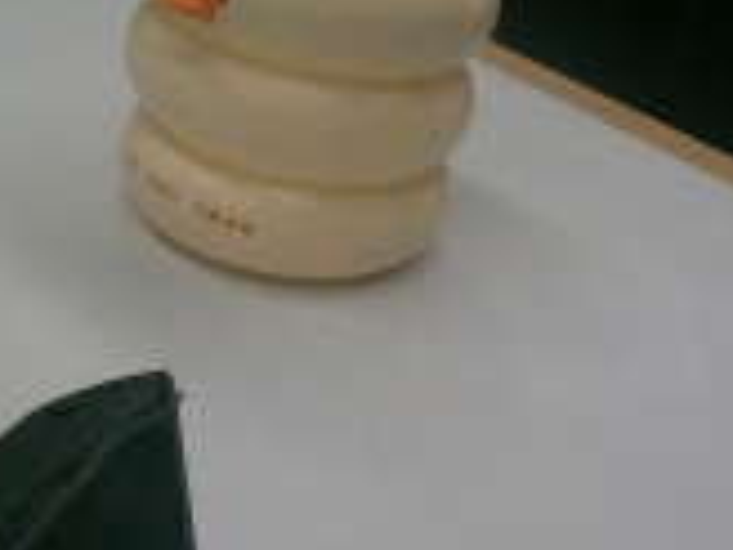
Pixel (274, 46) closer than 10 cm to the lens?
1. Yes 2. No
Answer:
2
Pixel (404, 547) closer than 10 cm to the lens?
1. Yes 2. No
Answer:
2
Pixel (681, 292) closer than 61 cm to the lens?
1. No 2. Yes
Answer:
2
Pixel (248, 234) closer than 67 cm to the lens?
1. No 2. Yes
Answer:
2
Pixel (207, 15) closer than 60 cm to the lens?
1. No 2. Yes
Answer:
2
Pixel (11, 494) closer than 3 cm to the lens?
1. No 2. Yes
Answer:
1
